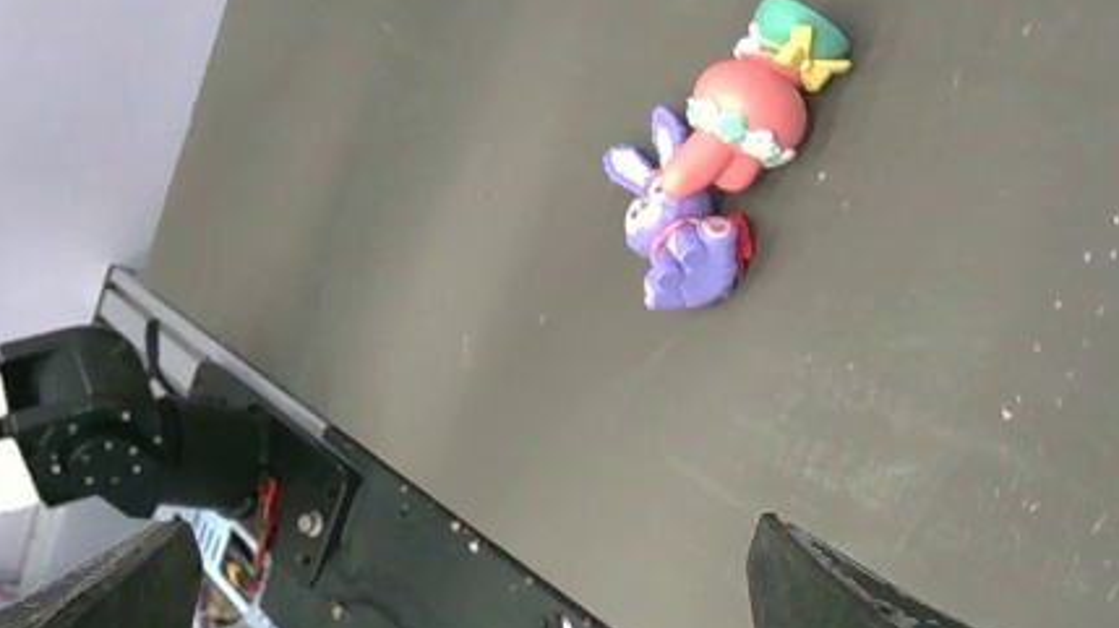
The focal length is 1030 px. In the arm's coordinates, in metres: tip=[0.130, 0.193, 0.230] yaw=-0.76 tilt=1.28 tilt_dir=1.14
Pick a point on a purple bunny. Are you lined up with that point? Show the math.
Purple bunny: pixel (697, 251)
Where the gripper would land, going straight down: (1025, 612)
Error right in the picture ≈ -0.085 m
Error up in the picture ≈ 0.130 m
Picture right, in the arm's axes = (cos(yaw), sin(yaw)) = (cos(-0.76), sin(-0.76)) = (0.725, -0.689)
Picture up, in the arm's axes = (-sin(yaw), cos(yaw)) = (0.689, 0.725)
Move = error right × picture right + error up × picture up = -0.085 × (0.725, -0.689) + 0.130 × (0.689, 0.725) = (0.028, 0.153) m
Target = tip + move = (0.130, 0.193) + (0.028, 0.153) = (0.158, 0.346) m
Length of the move = √(0.028² + 0.153²) = 0.156 m
Lined up (within 0.02 m)? 0.156 ≥ 0.02, so no
